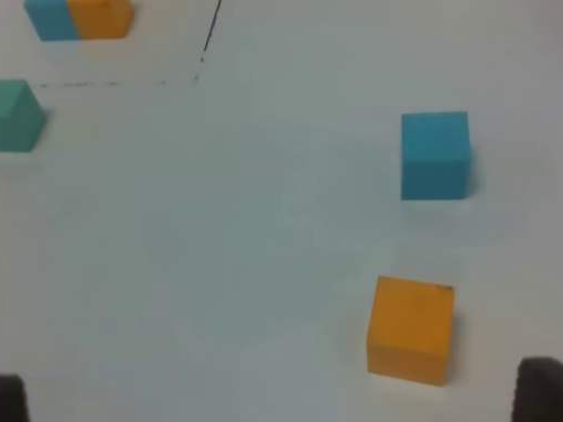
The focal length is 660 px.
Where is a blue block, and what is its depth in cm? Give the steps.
Pixel: (436, 157)
Edges: (436, 114), (436, 198)
Span in the image = 198 − 114 = 84 px
True span ≈ 5.4 cm
Distance = focal length × true span / span in the image = 660 × 5.4 / 84 = 42.4 cm
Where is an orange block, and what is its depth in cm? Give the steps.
Pixel: (412, 312)
Edges: (403, 378), (417, 282)
Span in the image = √((417 − 403)² + (378 − 282)²) = 97 px
True span ≈ 5.2 cm
Distance = focal length × true span / span in the image = 660 × 5.2 / 97 = 35.4 cm
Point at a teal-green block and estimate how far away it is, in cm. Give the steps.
Pixel: (3, 116)
Edges: (3, 80), (3, 151)
Span in the image = 151 − 80 = 71 px
True span ≈ 5.5 cm
Distance = focal length × true span / span in the image = 660 × 5.5 / 71 = 51.1 cm
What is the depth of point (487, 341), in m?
0.37
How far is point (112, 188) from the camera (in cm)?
49.6
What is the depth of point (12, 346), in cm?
42.6
